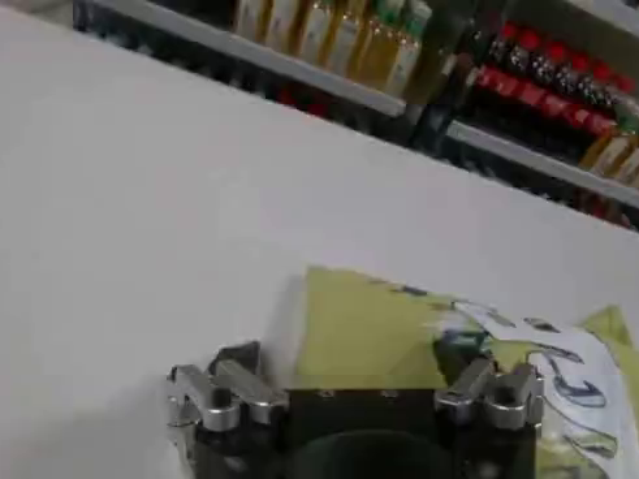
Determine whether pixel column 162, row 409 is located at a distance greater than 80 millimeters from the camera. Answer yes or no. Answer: yes
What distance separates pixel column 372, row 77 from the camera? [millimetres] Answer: 1020 millimeters
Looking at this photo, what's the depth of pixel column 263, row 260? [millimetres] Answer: 289 millimeters
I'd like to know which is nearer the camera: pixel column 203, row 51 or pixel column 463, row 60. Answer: pixel column 463, row 60
